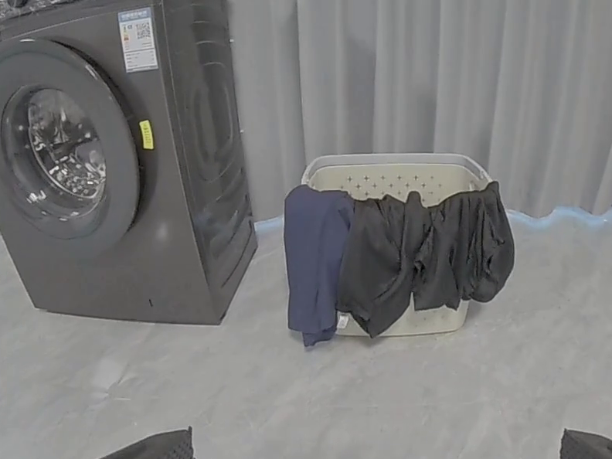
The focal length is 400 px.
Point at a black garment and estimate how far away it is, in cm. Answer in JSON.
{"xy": [419, 256], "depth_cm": 73.0}
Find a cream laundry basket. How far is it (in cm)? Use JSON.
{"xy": [368, 178], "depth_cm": 97.2}
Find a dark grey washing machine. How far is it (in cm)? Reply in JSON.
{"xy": [90, 66], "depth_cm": 59.7}
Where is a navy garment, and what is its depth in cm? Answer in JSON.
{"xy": [316, 219], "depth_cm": 71.7}
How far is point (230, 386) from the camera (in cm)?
78.1
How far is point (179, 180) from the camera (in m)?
0.747
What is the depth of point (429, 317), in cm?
87.1
